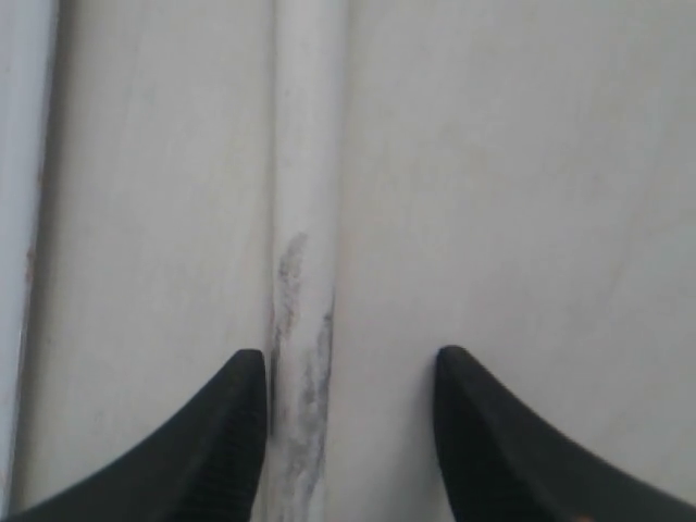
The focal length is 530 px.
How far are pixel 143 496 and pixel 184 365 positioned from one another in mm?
68

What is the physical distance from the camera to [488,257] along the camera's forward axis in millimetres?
121

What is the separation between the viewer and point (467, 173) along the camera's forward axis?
118 millimetres

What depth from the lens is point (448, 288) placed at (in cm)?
12.3

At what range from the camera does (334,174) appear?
0.115 meters

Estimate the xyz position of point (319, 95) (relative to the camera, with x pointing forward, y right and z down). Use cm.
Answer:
(11.0, -0.6, -3.0)

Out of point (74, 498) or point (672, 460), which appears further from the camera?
point (672, 460)

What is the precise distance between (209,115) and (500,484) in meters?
0.090

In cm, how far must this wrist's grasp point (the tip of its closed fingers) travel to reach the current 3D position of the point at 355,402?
1.1

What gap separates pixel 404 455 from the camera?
0.131m

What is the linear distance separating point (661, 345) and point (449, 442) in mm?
54

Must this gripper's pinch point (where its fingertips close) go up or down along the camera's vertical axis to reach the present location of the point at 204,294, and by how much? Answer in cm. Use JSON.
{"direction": "up", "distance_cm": 2.1}

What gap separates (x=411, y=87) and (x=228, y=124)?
40 millimetres

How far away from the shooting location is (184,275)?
126 millimetres

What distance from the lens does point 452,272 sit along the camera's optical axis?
0.122m

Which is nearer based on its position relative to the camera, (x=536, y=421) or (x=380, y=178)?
(x=536, y=421)

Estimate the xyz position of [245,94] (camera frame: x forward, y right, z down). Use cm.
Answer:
(11.5, -2.2, -3.1)

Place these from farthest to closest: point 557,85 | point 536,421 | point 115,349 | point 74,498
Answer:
point 115,349
point 557,85
point 536,421
point 74,498

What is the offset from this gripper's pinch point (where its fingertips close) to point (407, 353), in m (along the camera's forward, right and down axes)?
(0.006, 0.013, -0.007)

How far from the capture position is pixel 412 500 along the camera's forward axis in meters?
0.134

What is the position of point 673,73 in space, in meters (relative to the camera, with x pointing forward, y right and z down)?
(0.107, 0.065, -0.033)

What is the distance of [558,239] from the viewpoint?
11.7 centimetres

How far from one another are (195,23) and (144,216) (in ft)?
0.145

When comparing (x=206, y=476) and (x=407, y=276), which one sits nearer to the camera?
(x=206, y=476)

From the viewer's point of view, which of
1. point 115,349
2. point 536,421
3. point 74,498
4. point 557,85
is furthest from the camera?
point 115,349

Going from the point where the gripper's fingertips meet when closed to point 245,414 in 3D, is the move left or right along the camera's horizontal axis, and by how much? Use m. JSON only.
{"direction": "left", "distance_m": 0.020}

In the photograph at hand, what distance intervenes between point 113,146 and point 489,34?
0.085m
